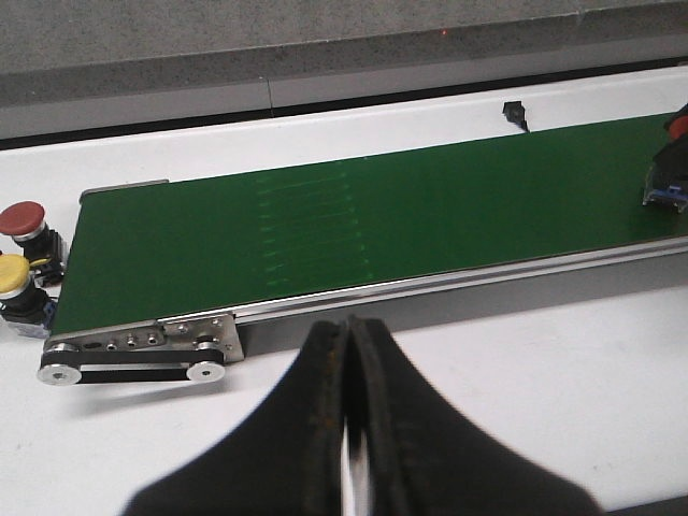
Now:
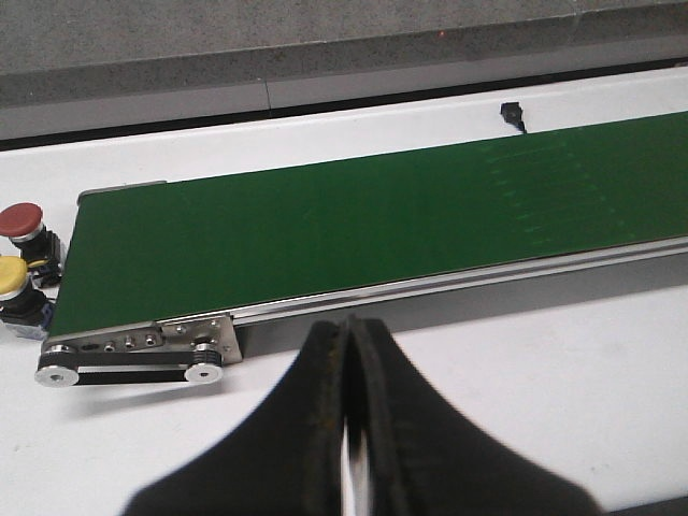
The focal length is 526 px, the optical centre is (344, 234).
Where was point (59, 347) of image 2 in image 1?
[62, 346]
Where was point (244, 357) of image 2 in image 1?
[246, 356]
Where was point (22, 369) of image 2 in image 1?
[23, 367]
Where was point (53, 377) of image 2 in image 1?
[55, 376]
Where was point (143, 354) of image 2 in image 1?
[145, 352]
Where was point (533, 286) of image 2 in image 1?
[536, 285]
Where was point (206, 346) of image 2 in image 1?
[208, 345]
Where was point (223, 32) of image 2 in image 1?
[224, 31]
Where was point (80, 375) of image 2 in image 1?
[82, 374]
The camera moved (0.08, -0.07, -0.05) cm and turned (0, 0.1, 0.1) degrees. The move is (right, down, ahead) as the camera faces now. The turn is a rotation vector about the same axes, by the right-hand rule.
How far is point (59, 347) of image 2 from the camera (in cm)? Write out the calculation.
Match in image 1: (62, 346)
Lens distortion: small
Without the rotation = (62, 346) rotated by (0, -0.1, -0.1) degrees = (61, 347)
Shift in x = 61 - 59 = 2 px, too small to triangulate
Estimated depth: about 36.8 cm
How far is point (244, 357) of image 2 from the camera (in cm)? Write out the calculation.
Match in image 1: (246, 356)
Lens distortion: small
Without the rotation = (246, 356) rotated by (0, -0.1, -0.1) degrees = (245, 356)
Shift in x = 245 - 244 = 1 px, too small to triangulate
Estimated depth: about 43.6 cm
